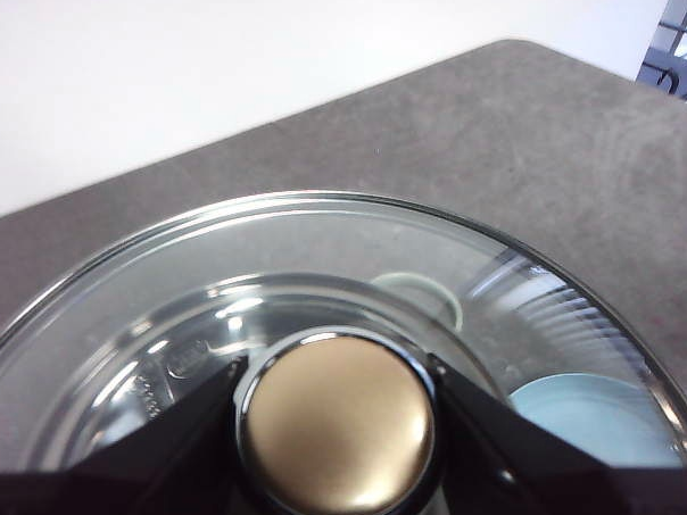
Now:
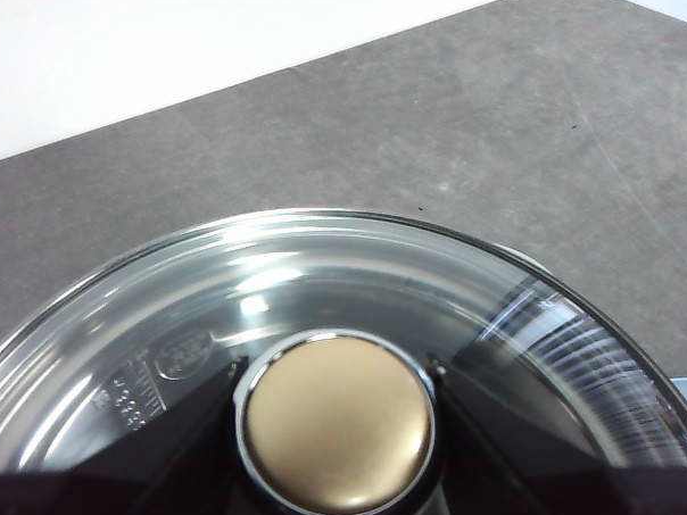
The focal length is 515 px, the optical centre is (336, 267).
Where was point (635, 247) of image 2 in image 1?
hidden
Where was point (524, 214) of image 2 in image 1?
hidden
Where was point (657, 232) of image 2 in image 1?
[572, 257]
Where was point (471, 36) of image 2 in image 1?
[428, 91]
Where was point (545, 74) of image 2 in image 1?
[489, 123]
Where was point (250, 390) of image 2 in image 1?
moved
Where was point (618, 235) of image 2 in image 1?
hidden
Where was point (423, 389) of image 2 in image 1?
moved
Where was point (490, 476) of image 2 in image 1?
on the gripper
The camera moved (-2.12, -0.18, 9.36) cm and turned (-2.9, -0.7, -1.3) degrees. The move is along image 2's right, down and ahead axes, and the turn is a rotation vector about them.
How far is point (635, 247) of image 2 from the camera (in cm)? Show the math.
Same point in image 1: hidden, so can't triangulate
Depth by eye ≈ 43.1 cm
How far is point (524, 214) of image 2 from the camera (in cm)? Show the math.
Same point in image 1: hidden, so can't triangulate
Depth by eye ≈ 45.8 cm
